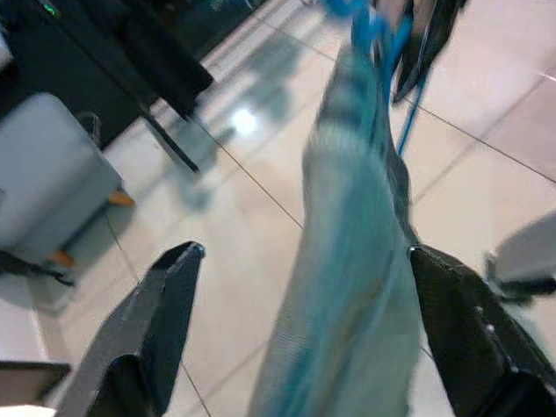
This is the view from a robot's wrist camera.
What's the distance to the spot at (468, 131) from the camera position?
105.8cm
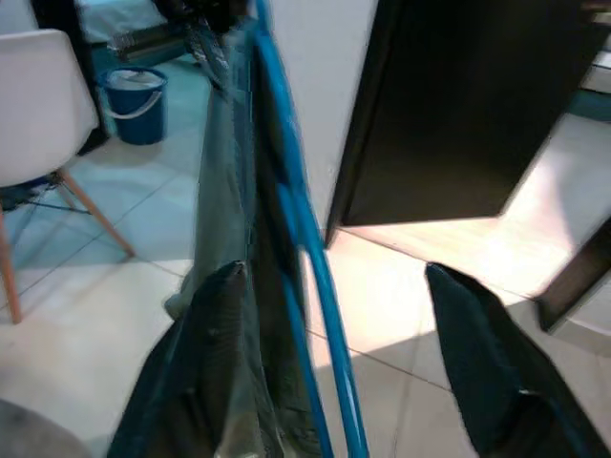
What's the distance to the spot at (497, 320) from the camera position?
8.2cm
